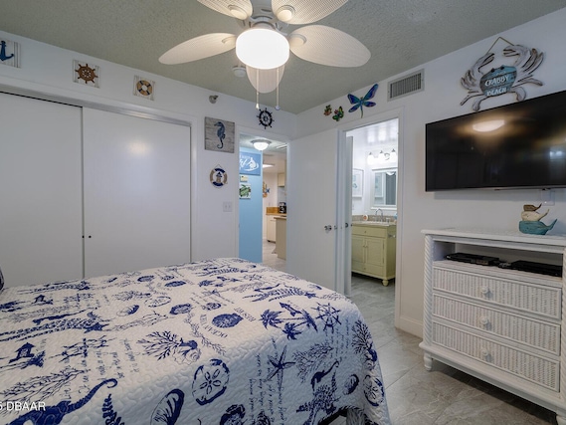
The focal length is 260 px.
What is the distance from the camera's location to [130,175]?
8.21ft

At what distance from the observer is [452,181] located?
6.78 feet

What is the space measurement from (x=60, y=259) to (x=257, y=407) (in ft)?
7.43

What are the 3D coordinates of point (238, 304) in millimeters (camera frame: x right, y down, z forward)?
(-205, 419, 1194)

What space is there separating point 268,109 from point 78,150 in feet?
7.01

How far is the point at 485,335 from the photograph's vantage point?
1.64m

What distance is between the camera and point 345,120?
3.04 metres

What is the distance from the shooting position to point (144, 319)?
1047mm

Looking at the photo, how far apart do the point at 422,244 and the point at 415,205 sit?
0.36 metres

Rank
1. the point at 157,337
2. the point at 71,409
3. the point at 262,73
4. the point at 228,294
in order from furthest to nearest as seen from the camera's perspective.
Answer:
the point at 262,73, the point at 228,294, the point at 157,337, the point at 71,409

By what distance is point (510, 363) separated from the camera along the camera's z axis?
5.05ft

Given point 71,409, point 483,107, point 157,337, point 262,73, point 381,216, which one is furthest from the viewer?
point 381,216

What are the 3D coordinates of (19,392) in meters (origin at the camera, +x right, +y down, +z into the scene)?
(-0.63, 0.43, 0.63)

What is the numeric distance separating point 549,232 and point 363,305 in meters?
1.91

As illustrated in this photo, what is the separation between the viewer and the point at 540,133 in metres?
1.63

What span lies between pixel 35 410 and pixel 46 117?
243 cm

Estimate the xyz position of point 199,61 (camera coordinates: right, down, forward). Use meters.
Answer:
(-0.74, -1.34, 2.31)

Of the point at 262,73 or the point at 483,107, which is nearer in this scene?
the point at 262,73

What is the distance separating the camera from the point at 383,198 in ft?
15.8

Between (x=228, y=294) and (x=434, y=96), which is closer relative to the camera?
(x=228, y=294)

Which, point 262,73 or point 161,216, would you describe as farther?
point 161,216

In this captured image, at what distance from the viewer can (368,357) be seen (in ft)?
3.77

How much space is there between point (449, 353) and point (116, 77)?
353 cm
